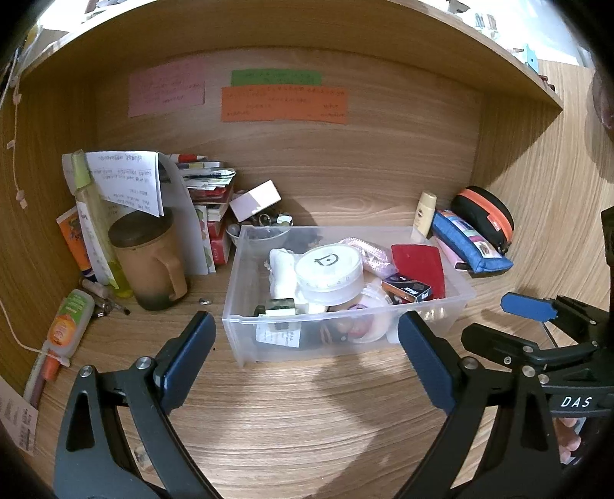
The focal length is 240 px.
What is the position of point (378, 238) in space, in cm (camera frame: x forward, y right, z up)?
(33.8, 10.6, 1.6)

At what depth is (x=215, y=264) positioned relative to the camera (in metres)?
0.356

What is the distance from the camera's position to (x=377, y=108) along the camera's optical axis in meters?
0.347

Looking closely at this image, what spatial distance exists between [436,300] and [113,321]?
1.289ft

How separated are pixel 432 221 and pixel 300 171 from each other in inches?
10.88

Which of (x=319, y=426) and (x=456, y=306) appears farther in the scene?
(x=456, y=306)

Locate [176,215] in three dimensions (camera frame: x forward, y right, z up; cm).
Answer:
(27.5, -17.2, 4.4)

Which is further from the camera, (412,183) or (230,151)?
(412,183)

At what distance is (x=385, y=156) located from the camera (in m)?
0.395

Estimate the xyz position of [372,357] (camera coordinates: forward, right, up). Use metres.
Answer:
(0.231, 0.070, -0.118)

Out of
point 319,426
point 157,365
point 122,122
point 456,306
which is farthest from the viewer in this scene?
point 122,122

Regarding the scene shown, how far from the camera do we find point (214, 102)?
0.999 ft

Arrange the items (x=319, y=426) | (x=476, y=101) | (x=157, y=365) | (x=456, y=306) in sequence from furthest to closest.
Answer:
(x=476, y=101) → (x=456, y=306) → (x=319, y=426) → (x=157, y=365)

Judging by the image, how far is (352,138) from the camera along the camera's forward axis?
37.2 cm

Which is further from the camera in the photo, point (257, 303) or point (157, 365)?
point (257, 303)

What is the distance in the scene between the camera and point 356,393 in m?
0.194

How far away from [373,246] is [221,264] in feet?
0.774

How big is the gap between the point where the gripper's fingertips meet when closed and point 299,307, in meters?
0.085

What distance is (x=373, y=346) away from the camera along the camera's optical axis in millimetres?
230

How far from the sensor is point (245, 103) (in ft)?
1.035

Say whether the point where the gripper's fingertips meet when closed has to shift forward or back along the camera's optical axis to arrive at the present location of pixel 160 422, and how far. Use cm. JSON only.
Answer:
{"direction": "back", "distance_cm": 9.3}

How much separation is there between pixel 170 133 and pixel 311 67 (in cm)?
25.5

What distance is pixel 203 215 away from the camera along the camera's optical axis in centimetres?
29.2

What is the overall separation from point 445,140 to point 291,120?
31.1 cm

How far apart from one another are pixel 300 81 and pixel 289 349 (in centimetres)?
37.7

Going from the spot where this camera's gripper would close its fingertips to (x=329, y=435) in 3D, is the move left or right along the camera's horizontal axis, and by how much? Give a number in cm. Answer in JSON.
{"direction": "right", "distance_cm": 2.0}

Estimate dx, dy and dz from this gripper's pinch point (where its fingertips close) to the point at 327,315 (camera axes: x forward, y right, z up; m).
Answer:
(0.056, 0.017, -0.020)
